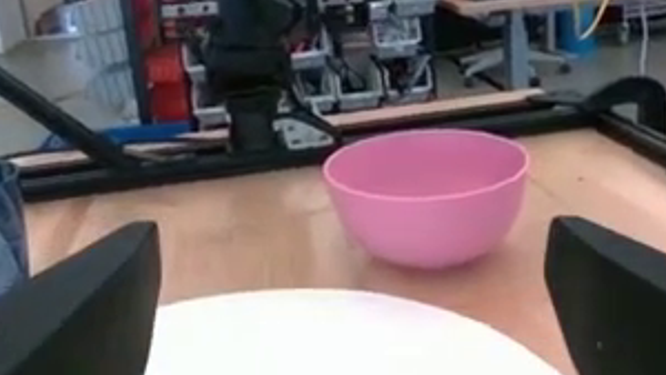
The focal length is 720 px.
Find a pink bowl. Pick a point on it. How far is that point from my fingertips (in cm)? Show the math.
Where the fingertips would meet: pixel (350, 247), depth ≈ 10.9 cm
Pink bowl: pixel (442, 216), depth ≈ 46.6 cm
Ahead = object depth - fingertip depth = 46.6 - 10.9 = 35.7 cm
Right of the fingertips ≈ 9.5 cm
Down from the fingertips ≈ 4.1 cm
Total distance = √(ahead² + right² + down²) = √(35.7² + 9.5² + 4.1²) = 37.2 cm
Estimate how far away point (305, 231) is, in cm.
60.8
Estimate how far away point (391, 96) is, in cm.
237.4
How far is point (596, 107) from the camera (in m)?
0.77
